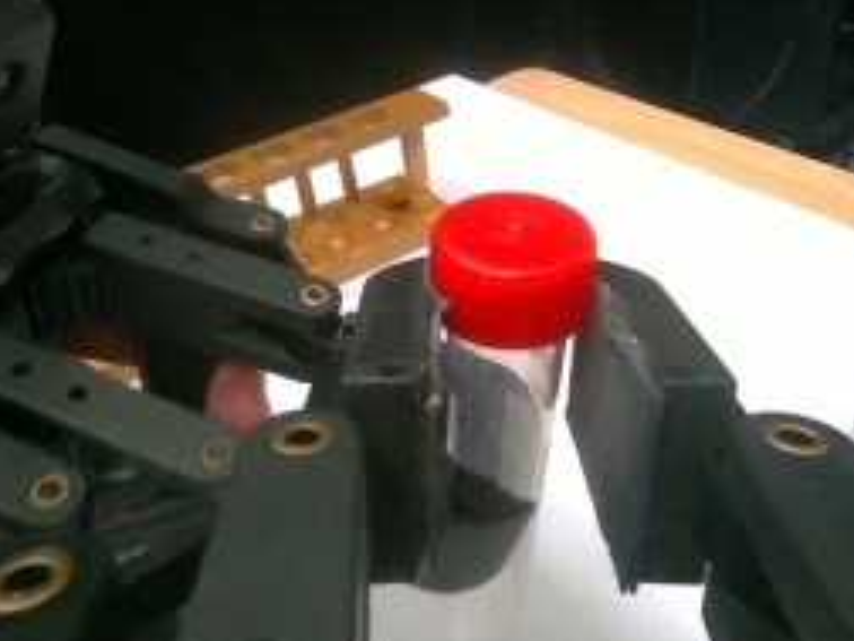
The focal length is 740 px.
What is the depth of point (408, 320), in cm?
7.6
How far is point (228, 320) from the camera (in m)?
0.144
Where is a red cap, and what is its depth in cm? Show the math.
Location: (510, 242)
Edge pixels: (432, 271), (594, 271)
Size in the image = 594 - 432 = 162 px
Physical size ≈ 1.7 cm
Distance = focal length * physical size / size in the image = 740 * 1.7 / 162 = 7.8 cm
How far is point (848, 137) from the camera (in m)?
1.716
